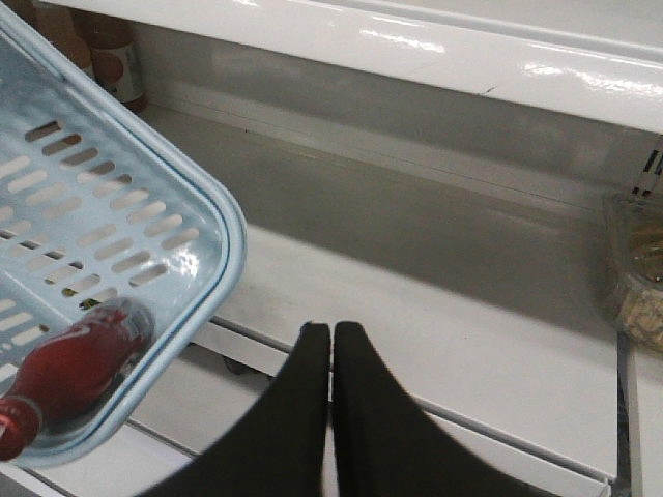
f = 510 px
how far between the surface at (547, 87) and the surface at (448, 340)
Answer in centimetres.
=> 28.3 cm
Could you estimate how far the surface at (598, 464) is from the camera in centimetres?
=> 38.2 cm
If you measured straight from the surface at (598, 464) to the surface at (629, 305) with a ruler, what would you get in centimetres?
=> 14.1 cm
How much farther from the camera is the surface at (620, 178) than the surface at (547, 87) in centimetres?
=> 35.2 cm
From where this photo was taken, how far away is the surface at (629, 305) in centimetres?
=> 45.1 cm
